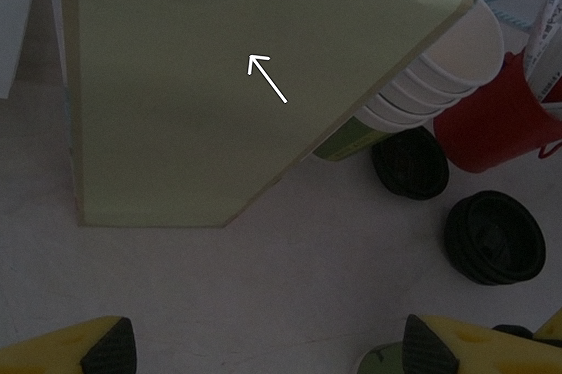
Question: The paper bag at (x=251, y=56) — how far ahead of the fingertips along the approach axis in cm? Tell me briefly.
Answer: About 7.3 cm, forward only.

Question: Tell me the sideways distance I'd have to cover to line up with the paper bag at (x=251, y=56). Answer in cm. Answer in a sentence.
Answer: I'd say 0.5 cm left.

